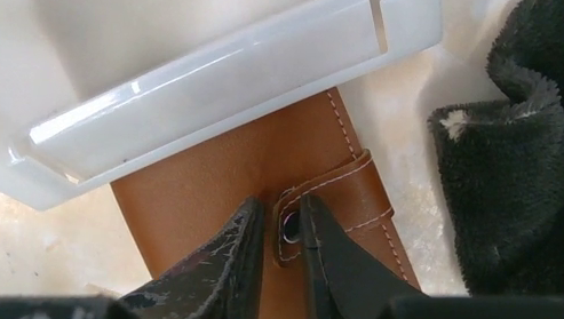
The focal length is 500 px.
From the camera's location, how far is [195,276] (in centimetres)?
8.8

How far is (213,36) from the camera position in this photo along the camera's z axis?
0.150 meters

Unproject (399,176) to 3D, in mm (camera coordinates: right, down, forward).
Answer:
(37, 5, 155)

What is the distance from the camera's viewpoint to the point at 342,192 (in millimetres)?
150

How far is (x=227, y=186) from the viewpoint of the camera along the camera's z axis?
0.152 meters

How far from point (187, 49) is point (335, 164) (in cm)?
5.7

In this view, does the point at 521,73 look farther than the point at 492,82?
No

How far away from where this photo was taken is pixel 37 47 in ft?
0.506

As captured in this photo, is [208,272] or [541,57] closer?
[208,272]

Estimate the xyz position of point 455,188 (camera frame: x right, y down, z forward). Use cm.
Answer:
(5.0, 0.8, 14.2)

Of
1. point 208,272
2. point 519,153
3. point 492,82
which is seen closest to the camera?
point 208,272

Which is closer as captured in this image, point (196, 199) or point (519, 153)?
point (519, 153)

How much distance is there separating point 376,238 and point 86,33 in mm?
110

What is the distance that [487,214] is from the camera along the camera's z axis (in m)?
0.138

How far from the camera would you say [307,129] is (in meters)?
0.148

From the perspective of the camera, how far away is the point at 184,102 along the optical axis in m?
0.124

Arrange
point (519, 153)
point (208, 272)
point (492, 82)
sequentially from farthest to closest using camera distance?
point (492, 82) → point (519, 153) → point (208, 272)

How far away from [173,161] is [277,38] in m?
0.054

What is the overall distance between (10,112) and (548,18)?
166mm

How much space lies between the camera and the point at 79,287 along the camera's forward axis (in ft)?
0.554

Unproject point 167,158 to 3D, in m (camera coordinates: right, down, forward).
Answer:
(-0.035, 0.000, 0.152)

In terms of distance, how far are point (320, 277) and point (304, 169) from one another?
6.5 cm
